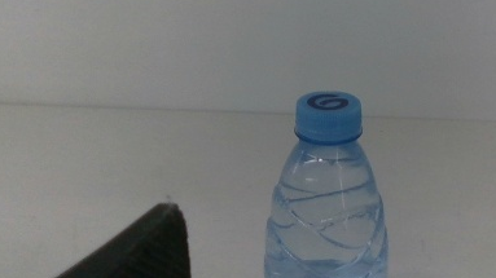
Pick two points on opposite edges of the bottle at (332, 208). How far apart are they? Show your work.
Real size ≈ 5.3 cm
Edges: (272, 208), (382, 208)
Size in pixels = 382 - 272 = 110 px
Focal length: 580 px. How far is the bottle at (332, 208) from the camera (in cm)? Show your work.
Distance from the camera = focal length × real size / size in pixels = 580 × 5.3 / 110 = 27.9 cm
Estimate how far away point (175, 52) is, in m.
0.642
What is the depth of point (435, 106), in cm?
65.6
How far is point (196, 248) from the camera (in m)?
0.422
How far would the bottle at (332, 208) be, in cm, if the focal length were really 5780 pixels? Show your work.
Distance from the camera = focal length × real size / size in pixels = 5780 × 5.3 / 110 = 278.5 cm
